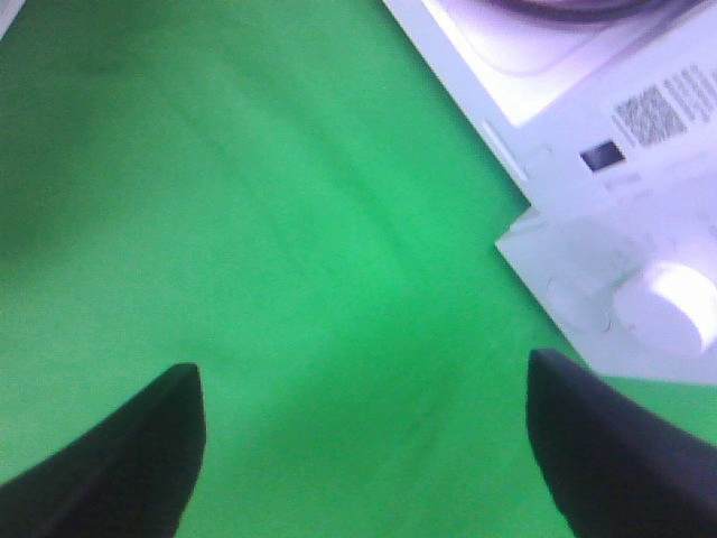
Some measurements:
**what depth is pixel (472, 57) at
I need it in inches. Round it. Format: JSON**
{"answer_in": 11}

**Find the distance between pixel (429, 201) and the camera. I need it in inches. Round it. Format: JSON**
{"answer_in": 12}

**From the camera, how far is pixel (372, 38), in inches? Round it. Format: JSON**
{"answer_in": 13}

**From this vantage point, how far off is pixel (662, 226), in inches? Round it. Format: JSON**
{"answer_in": 8}

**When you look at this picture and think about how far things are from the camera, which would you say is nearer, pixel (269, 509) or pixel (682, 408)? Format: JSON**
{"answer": "pixel (269, 509)"}

